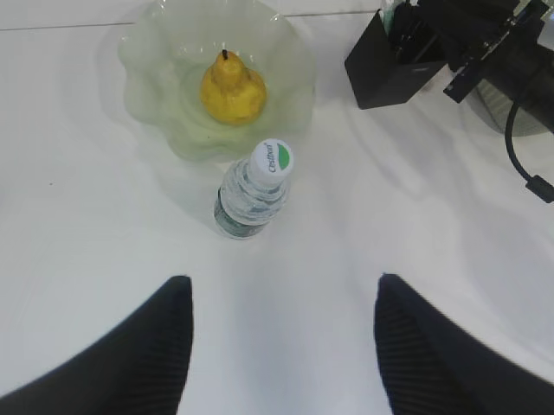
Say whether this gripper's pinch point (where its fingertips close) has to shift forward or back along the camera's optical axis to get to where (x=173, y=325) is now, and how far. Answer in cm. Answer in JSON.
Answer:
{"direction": "back", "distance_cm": 2.3}

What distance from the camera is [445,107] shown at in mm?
600

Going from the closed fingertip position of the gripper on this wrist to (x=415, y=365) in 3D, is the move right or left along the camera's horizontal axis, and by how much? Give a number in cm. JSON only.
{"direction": "right", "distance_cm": 2.7}

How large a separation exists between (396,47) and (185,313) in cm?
50.0

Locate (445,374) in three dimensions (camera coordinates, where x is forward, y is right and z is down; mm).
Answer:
(77, 30, 33)

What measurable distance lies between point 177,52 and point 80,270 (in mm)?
270

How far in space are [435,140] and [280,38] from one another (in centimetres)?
24.9

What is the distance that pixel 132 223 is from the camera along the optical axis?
451 millimetres

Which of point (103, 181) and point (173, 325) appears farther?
point (103, 181)

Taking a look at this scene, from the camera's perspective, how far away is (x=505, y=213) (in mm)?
570

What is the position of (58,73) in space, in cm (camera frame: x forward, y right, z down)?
(48.1, -24.6, -13.4)

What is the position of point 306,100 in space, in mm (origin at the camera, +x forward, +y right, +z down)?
(487, 33, -106)

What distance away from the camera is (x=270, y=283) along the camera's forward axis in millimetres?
467

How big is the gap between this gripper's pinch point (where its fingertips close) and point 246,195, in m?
0.235

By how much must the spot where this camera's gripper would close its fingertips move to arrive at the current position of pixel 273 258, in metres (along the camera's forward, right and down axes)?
(0.355, -0.008, 0.042)

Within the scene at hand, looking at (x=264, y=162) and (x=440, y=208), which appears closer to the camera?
(x=264, y=162)

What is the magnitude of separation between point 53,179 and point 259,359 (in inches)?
11.16

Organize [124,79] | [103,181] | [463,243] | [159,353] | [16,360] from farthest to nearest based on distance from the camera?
[463,243] → [124,79] → [103,181] → [16,360] → [159,353]

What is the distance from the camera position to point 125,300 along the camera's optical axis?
1.404 feet

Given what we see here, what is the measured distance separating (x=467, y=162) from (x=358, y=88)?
0.181 meters

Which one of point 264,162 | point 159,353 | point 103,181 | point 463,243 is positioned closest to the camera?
point 159,353

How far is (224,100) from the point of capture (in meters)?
0.462

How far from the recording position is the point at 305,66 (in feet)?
1.634

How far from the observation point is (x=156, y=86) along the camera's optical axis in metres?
0.486

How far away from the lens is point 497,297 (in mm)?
529

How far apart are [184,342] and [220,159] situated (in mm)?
397

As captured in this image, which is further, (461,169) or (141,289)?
(461,169)
